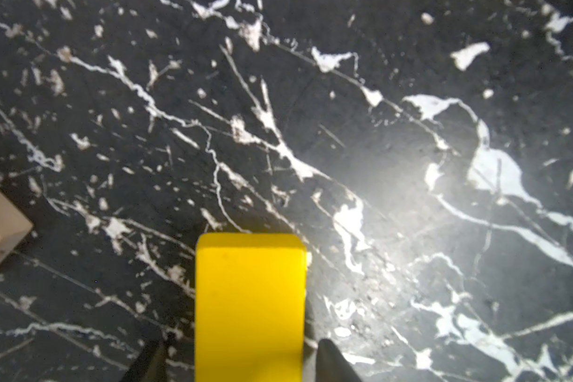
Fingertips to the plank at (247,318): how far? about 2.8 centimetres
